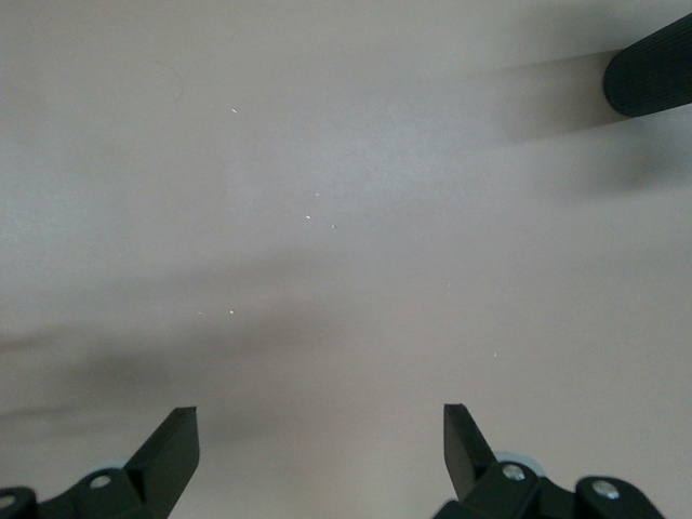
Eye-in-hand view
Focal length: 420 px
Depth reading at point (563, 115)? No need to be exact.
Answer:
The camera is 0.58 m from point (563, 115).
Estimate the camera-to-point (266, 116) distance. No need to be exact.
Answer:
I'd say 0.56 m.
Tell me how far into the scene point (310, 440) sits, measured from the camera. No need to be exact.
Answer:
Roughly 0.62 m from the viewpoint.
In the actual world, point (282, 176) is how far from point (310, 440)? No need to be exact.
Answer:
Somewhere around 0.39 m.
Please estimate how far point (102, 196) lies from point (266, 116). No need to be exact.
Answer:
About 0.25 m apart.
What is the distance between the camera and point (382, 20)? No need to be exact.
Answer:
The camera is 0.55 m from point (382, 20).
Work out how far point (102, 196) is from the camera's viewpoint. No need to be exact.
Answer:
Point (102, 196) sits about 0.56 m away.
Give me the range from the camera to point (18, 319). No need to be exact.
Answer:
Roughly 0.58 m.
